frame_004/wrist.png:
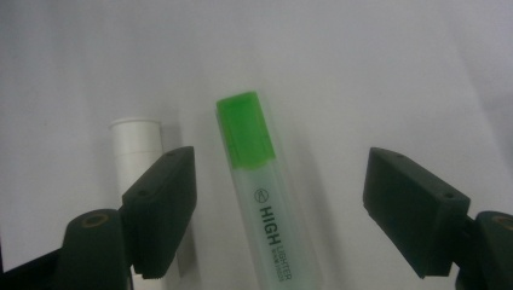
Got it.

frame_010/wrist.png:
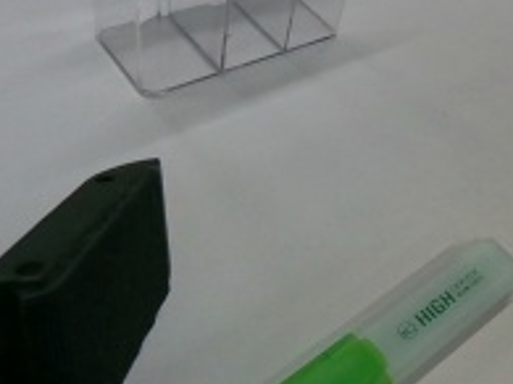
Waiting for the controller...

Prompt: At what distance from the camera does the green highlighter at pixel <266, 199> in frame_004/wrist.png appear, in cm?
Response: Approximately 13.5 cm.

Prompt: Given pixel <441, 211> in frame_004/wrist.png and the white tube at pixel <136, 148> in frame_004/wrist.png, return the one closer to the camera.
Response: Pixel <441, 211> in frame_004/wrist.png.

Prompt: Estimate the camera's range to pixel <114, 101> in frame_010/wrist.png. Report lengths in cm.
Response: Approximately 28.4 cm.

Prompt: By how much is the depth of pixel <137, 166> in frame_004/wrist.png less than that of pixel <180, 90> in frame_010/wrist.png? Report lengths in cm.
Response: 16.1 cm.

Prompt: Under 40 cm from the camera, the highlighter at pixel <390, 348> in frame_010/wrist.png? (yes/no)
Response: Yes.

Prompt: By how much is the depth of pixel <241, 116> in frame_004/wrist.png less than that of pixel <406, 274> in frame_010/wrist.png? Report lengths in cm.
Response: 9.3 cm.

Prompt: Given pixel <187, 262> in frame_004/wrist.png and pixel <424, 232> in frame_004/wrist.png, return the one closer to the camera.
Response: Pixel <424, 232> in frame_004/wrist.png.

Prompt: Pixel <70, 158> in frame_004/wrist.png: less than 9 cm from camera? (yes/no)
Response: No.

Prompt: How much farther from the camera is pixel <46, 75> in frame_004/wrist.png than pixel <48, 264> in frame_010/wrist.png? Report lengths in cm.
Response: 9.7 cm.

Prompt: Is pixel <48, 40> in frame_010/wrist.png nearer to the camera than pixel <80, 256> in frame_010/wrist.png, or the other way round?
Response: Pixel <80, 256> in frame_010/wrist.png.

